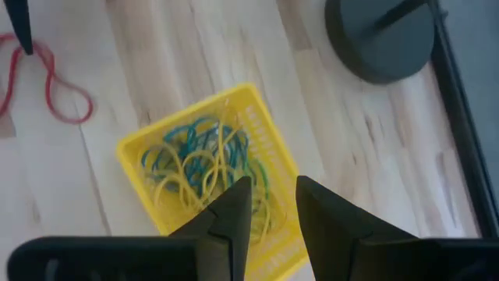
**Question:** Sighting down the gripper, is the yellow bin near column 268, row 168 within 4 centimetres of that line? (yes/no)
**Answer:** no

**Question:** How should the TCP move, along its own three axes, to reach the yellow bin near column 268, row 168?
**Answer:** right: 0.6 centimetres, down: 5.2 centimetres and forward: 12.2 centimetres

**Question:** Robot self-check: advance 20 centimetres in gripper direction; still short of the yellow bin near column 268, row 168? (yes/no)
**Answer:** no

